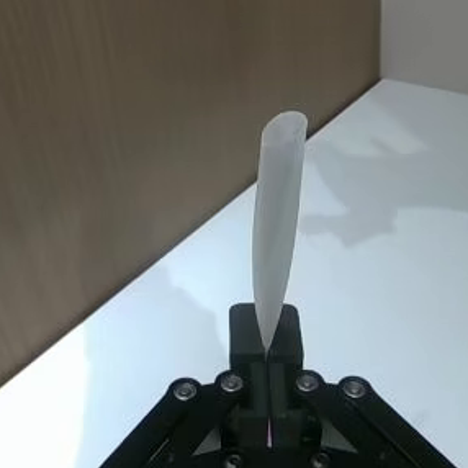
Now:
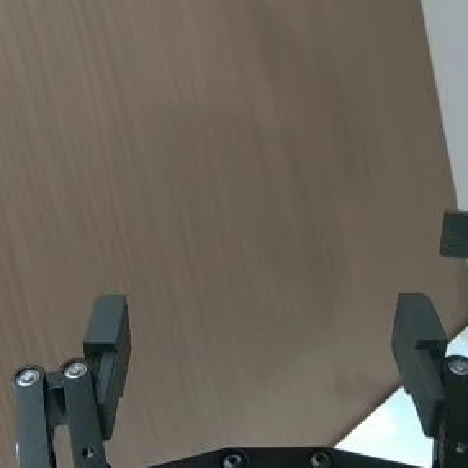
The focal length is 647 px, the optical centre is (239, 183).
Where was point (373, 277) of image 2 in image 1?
[291, 28]
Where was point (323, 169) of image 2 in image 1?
out of view
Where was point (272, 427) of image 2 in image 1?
[174, 178]
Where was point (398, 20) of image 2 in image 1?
out of view
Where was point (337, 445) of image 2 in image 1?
[237, 197]
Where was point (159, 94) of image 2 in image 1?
out of view
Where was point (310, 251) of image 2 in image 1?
out of view
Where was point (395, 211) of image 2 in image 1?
out of view
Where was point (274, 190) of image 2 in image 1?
out of view
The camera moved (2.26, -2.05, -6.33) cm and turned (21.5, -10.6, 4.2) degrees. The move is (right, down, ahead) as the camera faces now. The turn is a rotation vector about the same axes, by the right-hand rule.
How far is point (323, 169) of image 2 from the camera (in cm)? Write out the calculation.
In image 1: out of view, so can't triangulate
Depth by eye ≈ 64.5 cm
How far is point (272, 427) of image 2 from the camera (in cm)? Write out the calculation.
In image 1: (174, 178)
Lens distortion: small
With the camera's turn undone = (174, 178) rotated by (-21.5, 10.6, -4.2) degrees = (304, 433)
Parallax in x = 304 - 272 = 32 px
Pixels from centre = 304 - 239 = 65 px
Depth = (focal length * move right - pixels from centre * move ahead) / parallax = (647 * 2.26 - 65 * (-6.33)) / 32 = (1462.22 - (-411.45)) / 32 = 1873.67 / 32 = 58.6 cm
